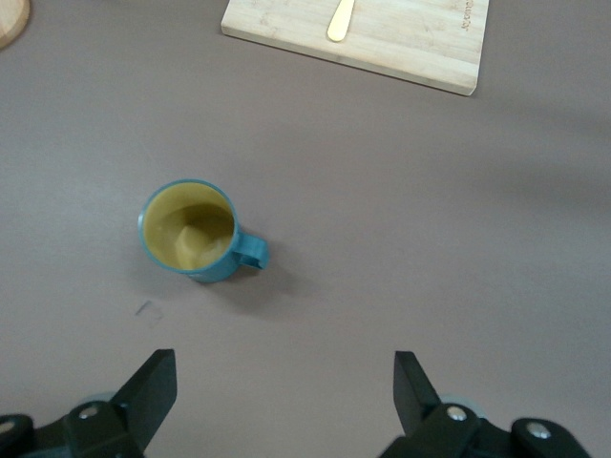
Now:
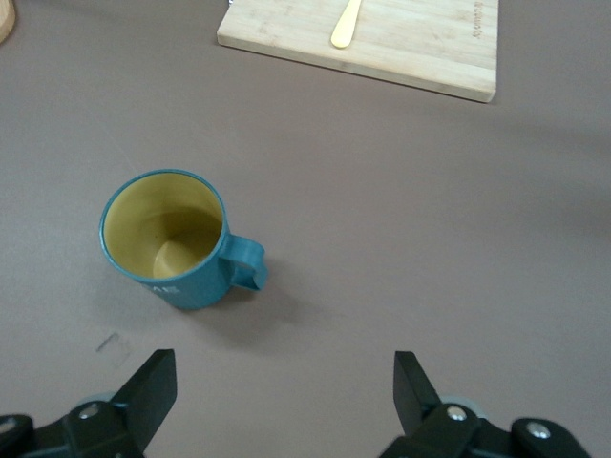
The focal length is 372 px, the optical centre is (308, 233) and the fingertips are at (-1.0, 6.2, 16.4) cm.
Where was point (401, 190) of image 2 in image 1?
[387, 179]
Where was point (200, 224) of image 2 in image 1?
[213, 214]
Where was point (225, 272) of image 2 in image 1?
[236, 257]
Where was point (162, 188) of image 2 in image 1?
[182, 192]
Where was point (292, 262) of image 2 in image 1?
[290, 243]
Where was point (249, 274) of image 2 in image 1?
[255, 260]
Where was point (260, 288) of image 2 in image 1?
[263, 268]
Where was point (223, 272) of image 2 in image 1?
[235, 258]
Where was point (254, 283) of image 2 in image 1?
[258, 265]
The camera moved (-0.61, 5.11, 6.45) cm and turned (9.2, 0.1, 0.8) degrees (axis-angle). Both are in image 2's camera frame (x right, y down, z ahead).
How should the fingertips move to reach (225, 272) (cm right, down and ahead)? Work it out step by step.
Match in image 1: (236, 257)
Lens distortion: small
With the camera's turn undone = (236, 257) rotated by (-9.2, -0.1, -0.8) degrees = (234, 319)
Disparity in y = 319 - 272 = 47 px
Pixels from centre = 319 - 233 = 86 px
Depth = (focal length * move down - pixels from centre * move ahead) / disparity = (372 * 5.11 - 86 * 6.45) / 47 = (1900.92 - 554.7) / 47 = 1346.22 / 47 = 28.6 cm
Right of the camera = (x - centre x) * depth / focal length = (225 - 308) * 28.6 / 372 = -6.4 cm
Down from the camera = (y - centre y) * depth / focal length = (272 - 233) * 28.6 / 372 = 3.0 cm
From the fingertips = (right, down, depth) - fingertips = (-6.4, 3.0, 28.6) - (-1.0, 6.2, 16.4) = (-5.4, -3.2, 12.2) cm
Is that point where the fingertips would close? no
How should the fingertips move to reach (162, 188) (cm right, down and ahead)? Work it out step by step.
Match in image 1: (182, 192)
Lens distortion: small
With the camera's turn undone = (182, 192) rotated by (-9.2, -0.1, -0.8) degrees = (182, 254)
Disparity in y = 254 - 188 = 66 px
Pixels from centre = 254 - 233 = 21 px
Depth = (focal length * move down - pixels from centre * move ahead) / disparity = (372 * 5.11 - 21 * 6.45) / 66 = (1900.92 - 135.45) / 66 = 1765.47 / 66 = 26.7 cm
Right of the camera = (x - centre x) * depth / focal length = (162 - 308) * 26.7 / 372 = -10.5 cm
Down from the camera = (y - centre y) * depth / focal length = (188 - 233) * 26.7 / 372 = -3.2 cm
From the fingertips = (right, down, depth) - fingertips = (-10.5, -3.2, 26.7) - (-1.0, 6.2, 16.4) = (-9.5, -9.4, 10.3) cm
Is that point where the fingertips would close? no
